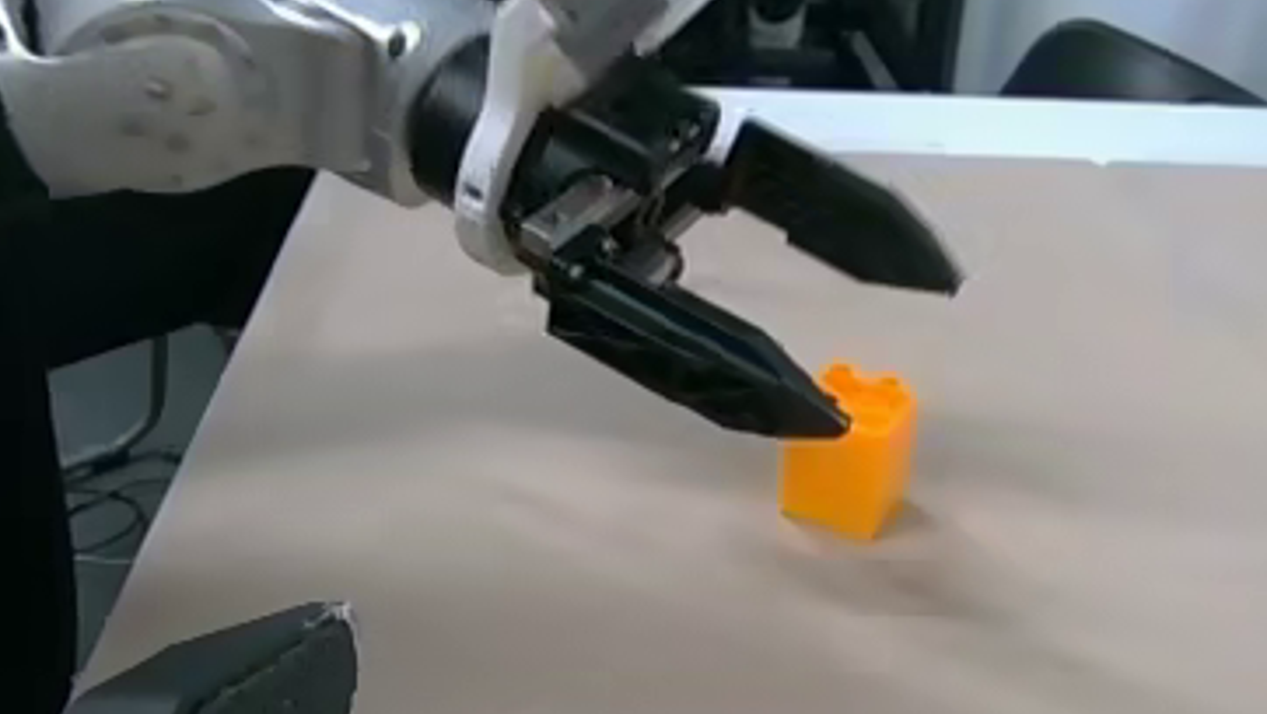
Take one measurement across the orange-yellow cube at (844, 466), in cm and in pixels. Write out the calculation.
Actual size ≈ 4.6 cm
Endpoints: (829, 527), (867, 375)
Size in the image = √((867 − 829)² + (527 − 375)²) = 157 px
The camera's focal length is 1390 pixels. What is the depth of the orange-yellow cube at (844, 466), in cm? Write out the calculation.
Distance from the camera = focal length × actual size / size in the image = 1390 × 4.6 / 157 = 40.7 cm
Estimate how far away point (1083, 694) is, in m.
0.35
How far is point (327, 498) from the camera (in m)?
0.41
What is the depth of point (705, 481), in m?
0.42
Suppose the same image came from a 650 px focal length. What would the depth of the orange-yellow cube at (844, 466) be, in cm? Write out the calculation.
Distance from the camera = focal length × actual size / size in the image = 650 × 4.6 / 157 = 19.0 cm
